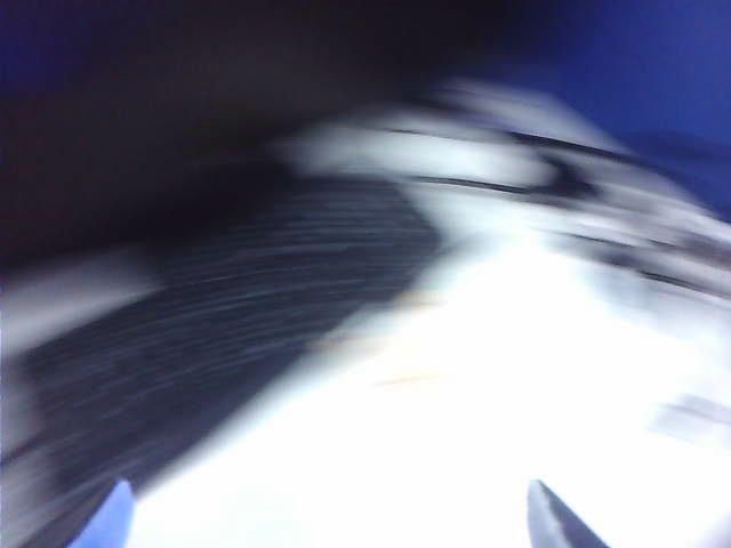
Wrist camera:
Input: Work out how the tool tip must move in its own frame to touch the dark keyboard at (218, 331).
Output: 116 millimetres left; 156 millimetres down; 268 millimetres forward
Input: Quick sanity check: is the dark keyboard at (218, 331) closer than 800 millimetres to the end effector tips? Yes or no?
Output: Yes
